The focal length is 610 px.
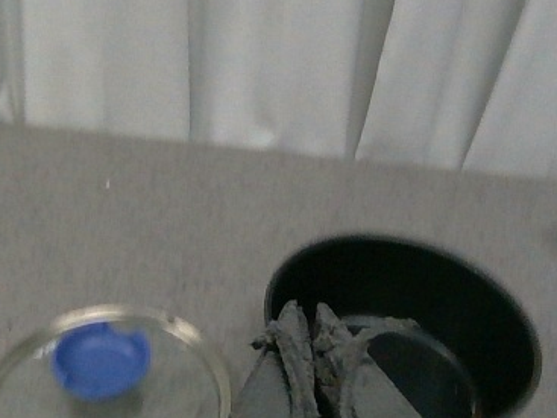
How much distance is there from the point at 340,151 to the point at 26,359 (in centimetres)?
41.9

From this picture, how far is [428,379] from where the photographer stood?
44.6 cm

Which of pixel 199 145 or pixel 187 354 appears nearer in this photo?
pixel 187 354

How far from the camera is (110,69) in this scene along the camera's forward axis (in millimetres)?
671

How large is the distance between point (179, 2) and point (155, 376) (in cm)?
38.6

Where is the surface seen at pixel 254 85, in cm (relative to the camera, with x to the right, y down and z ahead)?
(-2.8, -13.9, 68.2)

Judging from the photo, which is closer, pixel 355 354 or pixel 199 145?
pixel 355 354

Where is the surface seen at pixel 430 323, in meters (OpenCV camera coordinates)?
(0.114, 0.086, 0.467)

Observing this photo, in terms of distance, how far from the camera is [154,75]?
67.3 centimetres

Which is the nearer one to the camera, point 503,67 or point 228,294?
point 228,294

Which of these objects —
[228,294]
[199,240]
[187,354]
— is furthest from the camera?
[199,240]

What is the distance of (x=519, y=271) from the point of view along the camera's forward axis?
0.58 m

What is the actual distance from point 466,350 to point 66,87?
517 mm

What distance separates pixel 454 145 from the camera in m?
0.71

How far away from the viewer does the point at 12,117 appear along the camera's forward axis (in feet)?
2.39

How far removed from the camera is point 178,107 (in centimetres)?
69.4

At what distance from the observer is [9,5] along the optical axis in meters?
0.65

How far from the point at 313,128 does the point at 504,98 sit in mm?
206

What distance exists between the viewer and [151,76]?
0.67 meters

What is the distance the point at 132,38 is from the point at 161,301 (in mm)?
310

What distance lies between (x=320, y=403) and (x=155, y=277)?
0.45 m

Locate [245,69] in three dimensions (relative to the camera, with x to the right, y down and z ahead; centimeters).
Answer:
(-3.8, -15.5, 67.2)

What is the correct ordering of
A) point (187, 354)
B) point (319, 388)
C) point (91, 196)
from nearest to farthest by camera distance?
point (319, 388) < point (187, 354) < point (91, 196)
